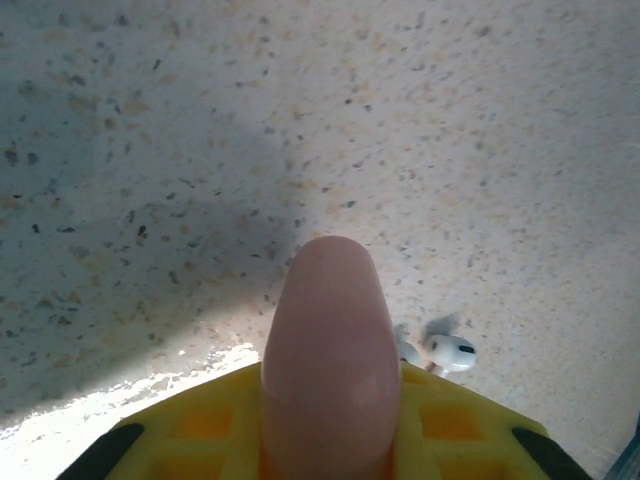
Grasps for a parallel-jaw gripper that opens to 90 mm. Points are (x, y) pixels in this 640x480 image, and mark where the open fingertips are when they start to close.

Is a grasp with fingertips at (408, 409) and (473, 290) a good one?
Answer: Yes

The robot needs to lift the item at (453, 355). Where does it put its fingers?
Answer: [[424, 387], [459, 310]]

